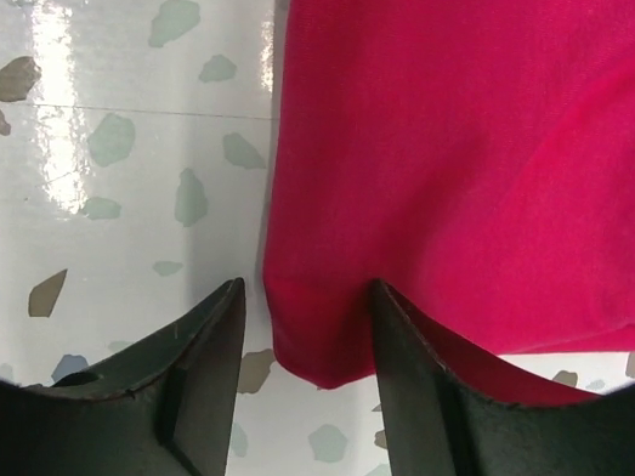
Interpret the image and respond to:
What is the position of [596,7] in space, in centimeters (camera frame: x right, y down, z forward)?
(7.7, -6.4, 13.1)

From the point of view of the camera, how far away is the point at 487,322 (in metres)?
0.164

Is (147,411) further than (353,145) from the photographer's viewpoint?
No

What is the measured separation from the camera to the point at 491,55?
5.21 inches

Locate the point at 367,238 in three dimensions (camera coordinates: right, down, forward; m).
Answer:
(0.015, 0.000, 0.145)

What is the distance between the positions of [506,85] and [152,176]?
10.4 centimetres

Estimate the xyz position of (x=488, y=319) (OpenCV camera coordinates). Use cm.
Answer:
(5.8, 2.8, 16.4)

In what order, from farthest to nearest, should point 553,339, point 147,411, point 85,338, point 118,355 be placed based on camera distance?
point 553,339 > point 85,338 > point 118,355 > point 147,411

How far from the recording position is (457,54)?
131 mm

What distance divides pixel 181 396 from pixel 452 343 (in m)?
0.052

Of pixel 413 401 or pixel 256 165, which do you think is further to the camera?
pixel 256 165

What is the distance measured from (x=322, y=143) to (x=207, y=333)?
0.063 metres

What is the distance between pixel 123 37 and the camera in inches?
4.78

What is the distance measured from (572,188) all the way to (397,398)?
96 millimetres

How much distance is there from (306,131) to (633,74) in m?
0.101

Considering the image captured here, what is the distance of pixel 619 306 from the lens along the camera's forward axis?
16.9 centimetres

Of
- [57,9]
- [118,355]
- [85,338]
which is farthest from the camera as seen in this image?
[85,338]

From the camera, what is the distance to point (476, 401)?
5.7 cm

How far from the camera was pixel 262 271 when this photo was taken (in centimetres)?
15.2

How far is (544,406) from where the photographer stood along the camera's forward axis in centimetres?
4.3

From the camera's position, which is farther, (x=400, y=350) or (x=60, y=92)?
(x=60, y=92)

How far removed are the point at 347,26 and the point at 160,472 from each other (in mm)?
109

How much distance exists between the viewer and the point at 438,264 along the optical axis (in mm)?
151
